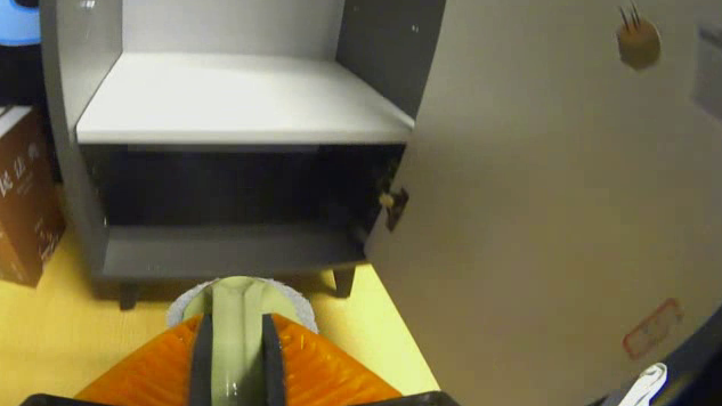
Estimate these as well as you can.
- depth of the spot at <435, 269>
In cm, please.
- about 37.3 cm
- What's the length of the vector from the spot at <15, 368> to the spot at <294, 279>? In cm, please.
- about 44.8 cm
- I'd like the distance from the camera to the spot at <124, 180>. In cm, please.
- about 45.2 cm
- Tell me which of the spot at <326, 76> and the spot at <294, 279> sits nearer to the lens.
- the spot at <326, 76>
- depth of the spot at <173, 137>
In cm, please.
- about 27.4 cm
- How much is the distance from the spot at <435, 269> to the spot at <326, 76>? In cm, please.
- about 32.5 cm
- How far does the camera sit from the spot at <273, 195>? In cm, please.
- about 53.0 cm
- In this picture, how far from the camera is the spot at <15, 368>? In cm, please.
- about 26.6 cm
